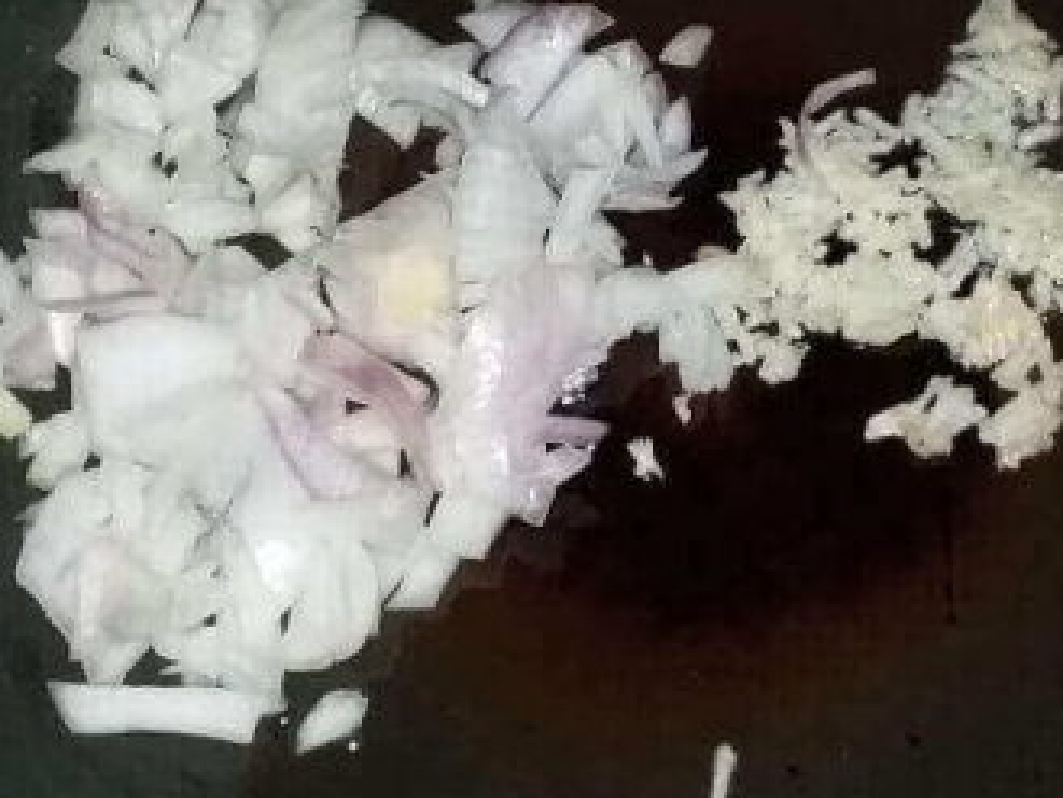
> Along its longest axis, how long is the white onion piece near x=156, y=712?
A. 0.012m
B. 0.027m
B.
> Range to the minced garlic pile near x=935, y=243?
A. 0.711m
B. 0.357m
B.
